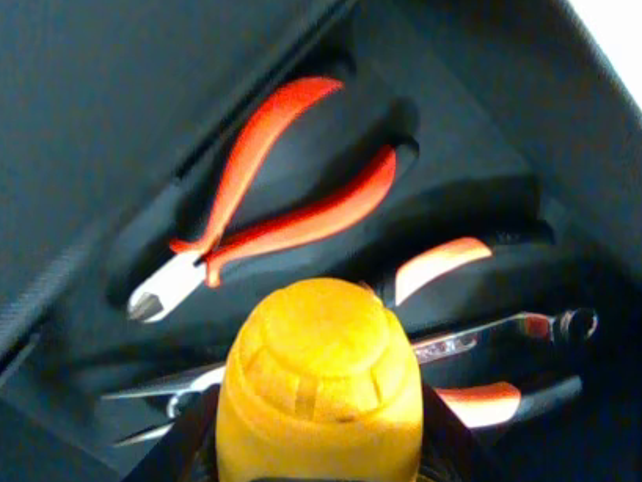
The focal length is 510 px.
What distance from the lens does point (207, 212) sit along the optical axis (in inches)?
6.55

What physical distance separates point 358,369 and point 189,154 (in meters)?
0.05

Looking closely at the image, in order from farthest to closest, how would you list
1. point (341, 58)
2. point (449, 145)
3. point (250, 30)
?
point (449, 145), point (341, 58), point (250, 30)

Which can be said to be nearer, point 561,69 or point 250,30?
point 250,30

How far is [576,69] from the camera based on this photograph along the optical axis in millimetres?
107

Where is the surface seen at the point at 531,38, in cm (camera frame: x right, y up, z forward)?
(4.7, 4.5, 11.2)

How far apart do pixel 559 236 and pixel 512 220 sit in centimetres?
2.0

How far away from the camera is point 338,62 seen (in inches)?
6.24

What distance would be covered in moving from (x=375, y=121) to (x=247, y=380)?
0.12 metres

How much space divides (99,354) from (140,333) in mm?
16

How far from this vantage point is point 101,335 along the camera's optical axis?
18.1 centimetres

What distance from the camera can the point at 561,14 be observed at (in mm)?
96

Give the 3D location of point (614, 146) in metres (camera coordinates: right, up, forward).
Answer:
(0.071, 0.023, 0.121)

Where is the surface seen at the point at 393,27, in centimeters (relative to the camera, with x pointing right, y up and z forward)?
(2.4, 7.0, 16.4)

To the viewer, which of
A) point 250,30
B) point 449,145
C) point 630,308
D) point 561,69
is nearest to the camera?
point 250,30

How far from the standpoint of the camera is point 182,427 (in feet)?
0.24

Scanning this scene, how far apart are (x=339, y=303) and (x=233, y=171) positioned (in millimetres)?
91

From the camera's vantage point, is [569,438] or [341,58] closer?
[341,58]

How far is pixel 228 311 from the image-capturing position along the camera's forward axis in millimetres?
186

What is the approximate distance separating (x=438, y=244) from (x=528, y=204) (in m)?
0.04

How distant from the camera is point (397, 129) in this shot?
17.5 centimetres

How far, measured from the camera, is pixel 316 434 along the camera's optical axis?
7.3 centimetres

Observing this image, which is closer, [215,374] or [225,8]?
[225,8]
